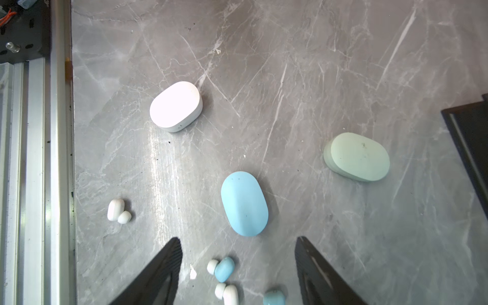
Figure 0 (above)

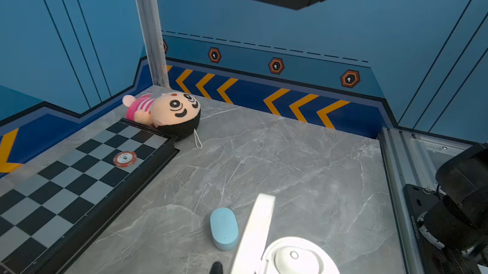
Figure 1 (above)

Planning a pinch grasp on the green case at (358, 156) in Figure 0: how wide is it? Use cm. 4.3 centimeters
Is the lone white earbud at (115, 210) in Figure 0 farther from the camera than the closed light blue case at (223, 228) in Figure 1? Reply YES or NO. NO
